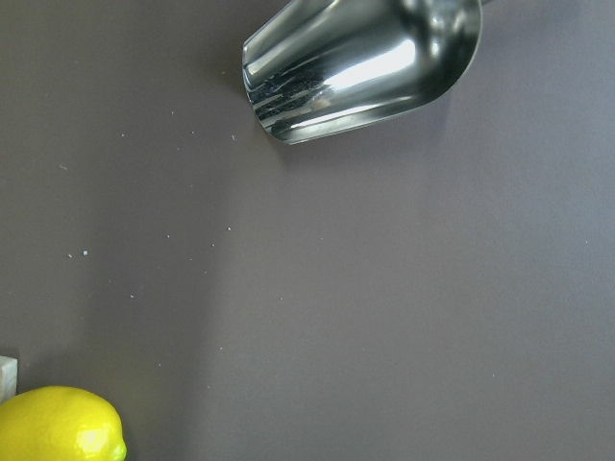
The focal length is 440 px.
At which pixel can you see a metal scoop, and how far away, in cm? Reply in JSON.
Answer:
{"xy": [366, 61], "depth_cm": 27.4}

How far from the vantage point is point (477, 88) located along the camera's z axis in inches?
11.93

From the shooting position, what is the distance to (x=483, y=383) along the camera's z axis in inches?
12.82

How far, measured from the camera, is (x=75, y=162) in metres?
0.307

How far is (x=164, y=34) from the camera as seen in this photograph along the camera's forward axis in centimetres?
29.8

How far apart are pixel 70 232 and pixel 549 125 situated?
34.1 cm

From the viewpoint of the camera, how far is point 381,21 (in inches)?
10.61

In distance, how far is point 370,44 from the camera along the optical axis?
272mm

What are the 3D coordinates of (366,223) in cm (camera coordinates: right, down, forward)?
(4.1, -0.4, 31.2)

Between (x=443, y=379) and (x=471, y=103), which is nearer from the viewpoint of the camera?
(x=471, y=103)

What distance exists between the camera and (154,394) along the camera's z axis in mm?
325

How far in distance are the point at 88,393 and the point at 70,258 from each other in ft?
0.309

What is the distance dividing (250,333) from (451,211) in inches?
6.58

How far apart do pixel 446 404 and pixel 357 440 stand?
0.231 feet

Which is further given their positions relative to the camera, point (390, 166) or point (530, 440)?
point (530, 440)

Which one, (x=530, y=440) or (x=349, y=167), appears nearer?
(x=349, y=167)

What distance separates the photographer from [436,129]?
30.6 cm

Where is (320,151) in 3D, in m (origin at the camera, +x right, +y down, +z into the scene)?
(0.008, -0.054, 0.307)
